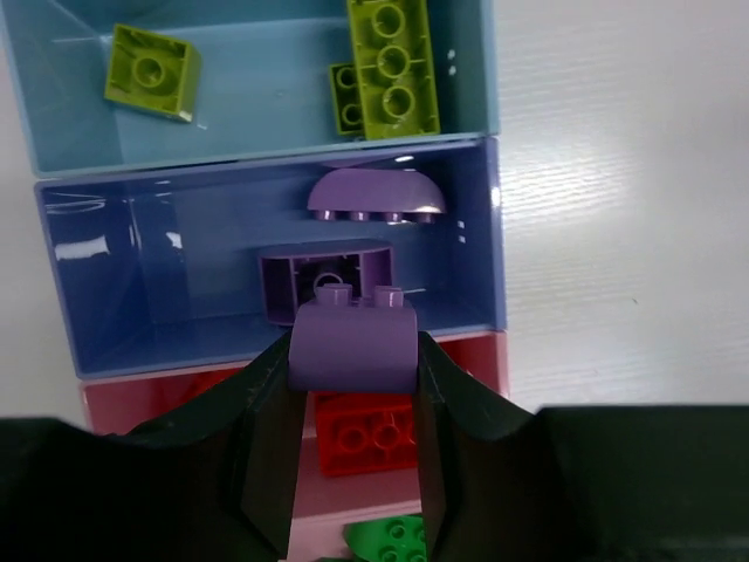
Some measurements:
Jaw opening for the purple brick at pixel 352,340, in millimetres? 32 millimetres
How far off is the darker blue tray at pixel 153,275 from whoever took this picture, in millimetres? 233 millimetres
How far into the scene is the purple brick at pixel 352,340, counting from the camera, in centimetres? 11.3 centimetres
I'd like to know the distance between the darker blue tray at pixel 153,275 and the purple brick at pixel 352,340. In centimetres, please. 16.2 centimetres
